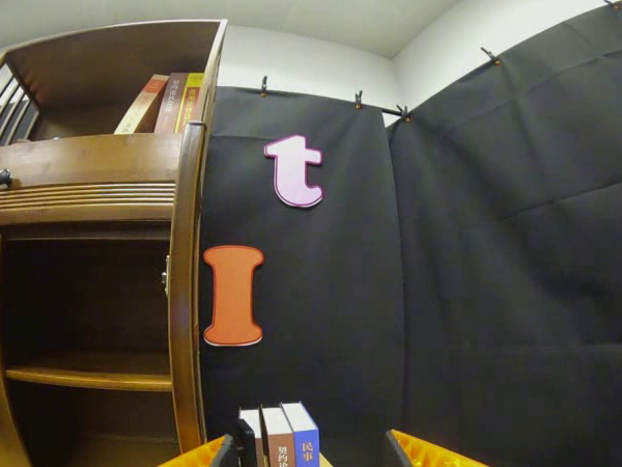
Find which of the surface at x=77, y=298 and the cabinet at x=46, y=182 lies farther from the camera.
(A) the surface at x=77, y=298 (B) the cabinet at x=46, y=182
A
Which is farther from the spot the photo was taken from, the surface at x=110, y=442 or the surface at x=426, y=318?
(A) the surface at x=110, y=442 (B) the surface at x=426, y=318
B
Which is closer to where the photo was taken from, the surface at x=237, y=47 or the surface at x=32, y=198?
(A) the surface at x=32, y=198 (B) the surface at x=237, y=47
A
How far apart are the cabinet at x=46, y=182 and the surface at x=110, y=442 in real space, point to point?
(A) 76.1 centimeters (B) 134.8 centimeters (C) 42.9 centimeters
A
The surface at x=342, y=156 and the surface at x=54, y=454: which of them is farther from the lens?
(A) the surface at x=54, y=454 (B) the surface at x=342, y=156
B
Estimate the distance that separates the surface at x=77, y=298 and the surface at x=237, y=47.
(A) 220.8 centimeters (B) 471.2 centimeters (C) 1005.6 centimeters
A
